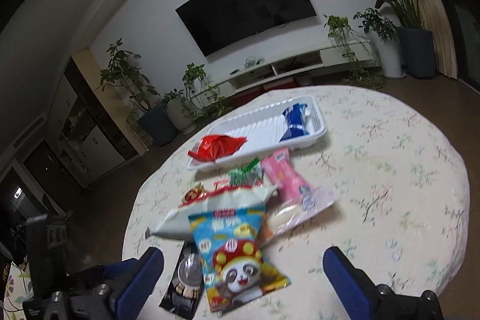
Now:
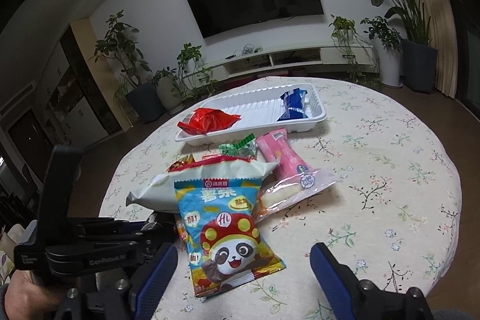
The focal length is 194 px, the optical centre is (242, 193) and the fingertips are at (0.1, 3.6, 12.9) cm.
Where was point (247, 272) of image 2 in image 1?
[255, 289]
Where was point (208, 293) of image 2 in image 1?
[221, 309]
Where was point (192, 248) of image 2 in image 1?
[206, 270]
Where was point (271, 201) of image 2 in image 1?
[276, 224]
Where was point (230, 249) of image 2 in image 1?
[238, 270]
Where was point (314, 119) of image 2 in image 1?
[314, 135]
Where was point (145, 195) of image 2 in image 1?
[161, 229]
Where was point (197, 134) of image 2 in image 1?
[207, 161]
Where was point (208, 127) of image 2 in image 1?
[216, 154]
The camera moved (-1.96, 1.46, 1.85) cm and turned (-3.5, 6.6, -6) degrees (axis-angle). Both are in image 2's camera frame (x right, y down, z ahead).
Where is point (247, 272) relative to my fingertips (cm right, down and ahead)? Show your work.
Match in image 1: (255, 289)
Lens distortion: small
Corrected for the turn = (255, 289) rotated by (3.5, -6.6, 6) degrees = (223, 274)
Shift in x = 223 - 247 = -24 px
Pixels from centre = 223 - 242 = -19 px
Depth = (focal length * move right - pixels from centre * move ahead) / shift = (194 * (-1.96) - (-19) * 1.85) / (-24) = (-380.24 - (-35.15)) / (-24) = -345.09 / (-24) = 14.4 cm
Right of the camera: about 0.4 cm
Down from the camera: about 6.3 cm
From the fingertips = (right, down, depth) - fingertips = (0.4, 6.3, 14.4) - (0.1, 3.6, 12.9) = (0.3, 2.7, 1.5) cm
Is that point where the fingertips would close? no
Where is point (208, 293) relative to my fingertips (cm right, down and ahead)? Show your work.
Match in image 1: (221, 309)
Lens distortion: large, but it has little effect on this depth
Corrected for the turn = (221, 309) rotated by (3.5, -6.6, 6) degrees = (188, 292)
Shift in x = 188 - 208 = -20 px
Pixels from centre = 188 - 242 = -54 px
Depth = (focal length * move right - pixels from centre * move ahead) / shift = (194 * (-1.96) - (-54) * 1.85) / (-20) = (-380.24 - (-99.9)) / (-20) = -280.34 / (-20) = 14.0 cm
Right of the camera: about -2.8 cm
Down from the camera: about 8.1 cm
From the fingertips = (right, down, depth) - fingertips = (-2.8, 8.1, 14.0) - (0.1, 3.6, 12.9) = (-2.9, 4.5, 1.1) cm
Is that point where the fingertips would close? no
